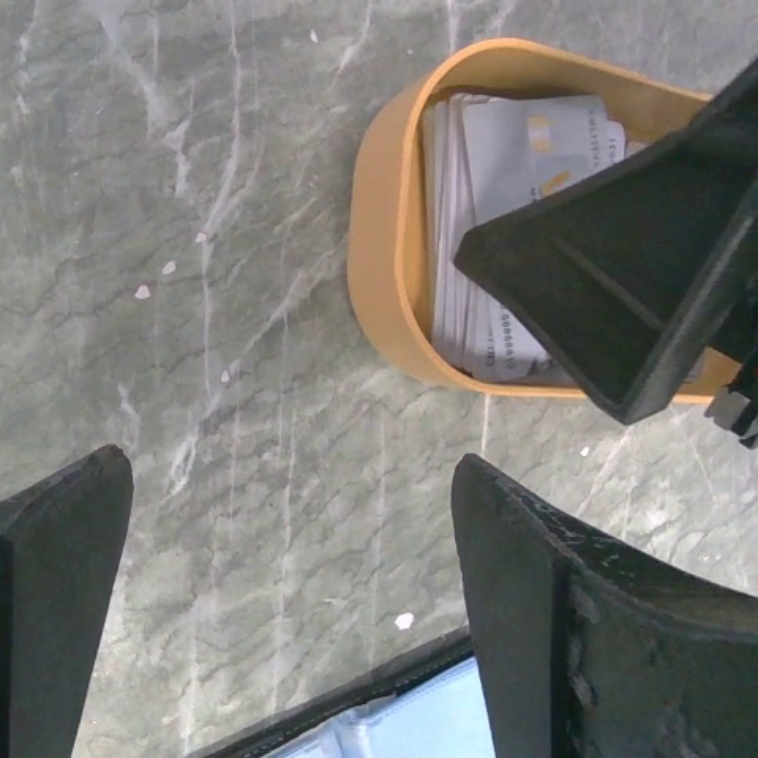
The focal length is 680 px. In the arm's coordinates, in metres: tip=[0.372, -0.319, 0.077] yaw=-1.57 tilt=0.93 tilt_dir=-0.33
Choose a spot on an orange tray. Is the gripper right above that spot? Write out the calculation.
Orange tray: at (507, 67)
Where the gripper would land: (211, 432)
Error right in the image ≈ 0.079 m
Error up in the image ≈ 0.111 m
Image right, in the arm's axes = (cos(yaw), sin(yaw)) = (cos(-1.57), sin(-1.57)) = (0.001, -1.000)
Image up, in the arm's axes = (-sin(yaw), cos(yaw)) = (1.000, 0.001)
Move = error right · image right + error up · image up = 0.079 · (0.001, -1.000) + 0.111 · (1.000, 0.001) = (0.111, -0.079) m
Goal = tip + move = (0.372, -0.319) + (0.111, -0.079) = (0.483, -0.398) m
Distance to move = √(0.111² + (-0.079)²) = 0.136 m
Lined up (within 0.02 m)? 0.136 ≥ 0.02, so no
